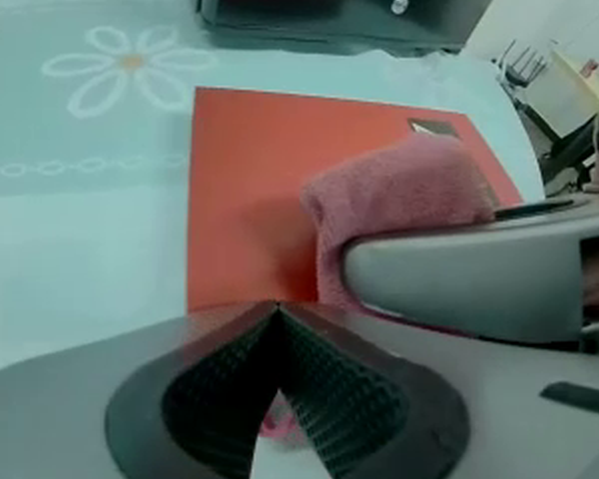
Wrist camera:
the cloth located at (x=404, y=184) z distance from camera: 4 inches
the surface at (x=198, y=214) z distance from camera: 5 inches
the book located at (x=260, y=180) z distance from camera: 6 inches
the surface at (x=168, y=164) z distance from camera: 7 inches
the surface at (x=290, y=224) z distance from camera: 6 inches
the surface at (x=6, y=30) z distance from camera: 7 inches
